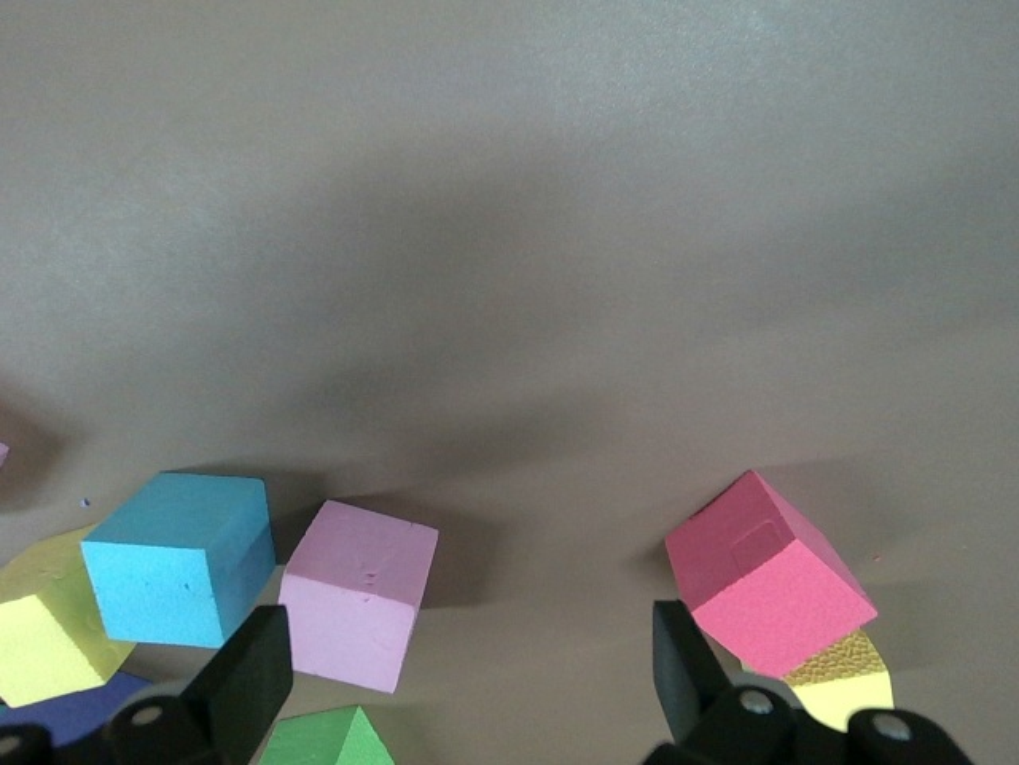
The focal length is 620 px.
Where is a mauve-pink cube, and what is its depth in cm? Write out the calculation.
Pixel: (355, 574)
Opposite edges: (328, 677), (373, 512)
Apparent size = sqrt((373 - 328)^2 + (677 - 512)^2) = 171 px
Actual size: about 8.1 cm
Depth = focal length * actual size / apparent size = 620 * 8.1 / 171 = 29.4 cm
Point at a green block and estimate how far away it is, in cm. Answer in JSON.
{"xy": [335, 737], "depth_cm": 37.4}
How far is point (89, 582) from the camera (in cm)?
31.2
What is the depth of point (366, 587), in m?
0.283
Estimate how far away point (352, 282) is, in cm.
28.3
